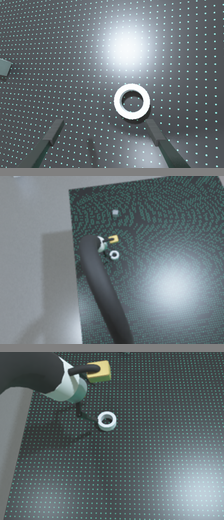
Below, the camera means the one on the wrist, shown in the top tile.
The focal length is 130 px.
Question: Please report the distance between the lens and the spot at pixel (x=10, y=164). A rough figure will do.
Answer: 9 in

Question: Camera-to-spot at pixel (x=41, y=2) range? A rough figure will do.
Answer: 10 in

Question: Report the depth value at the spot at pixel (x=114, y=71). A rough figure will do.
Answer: 8 in

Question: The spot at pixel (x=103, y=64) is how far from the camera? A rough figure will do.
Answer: 8 in

